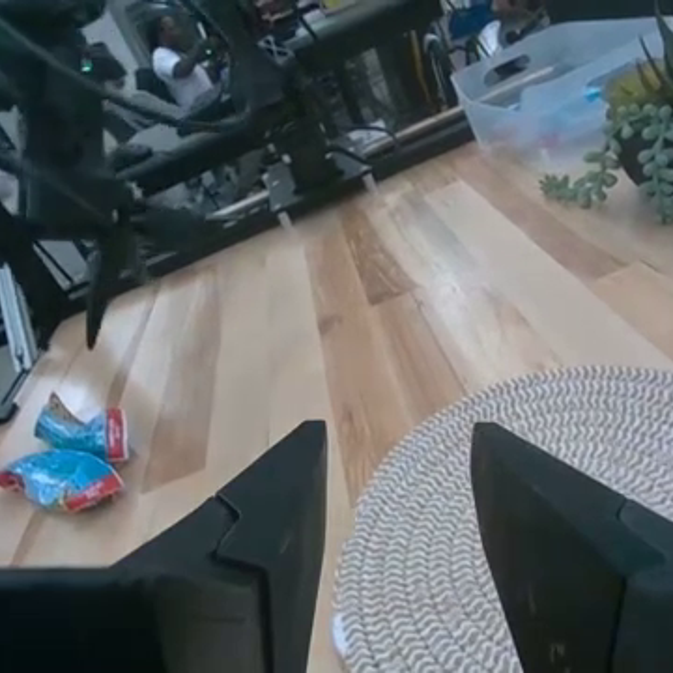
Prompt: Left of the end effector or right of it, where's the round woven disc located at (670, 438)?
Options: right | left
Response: right

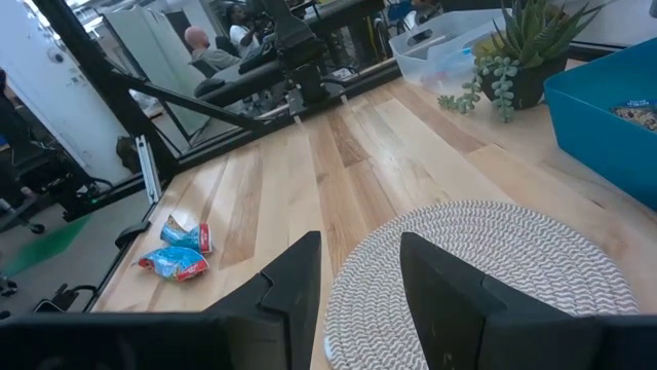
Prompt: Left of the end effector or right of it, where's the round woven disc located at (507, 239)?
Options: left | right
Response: right

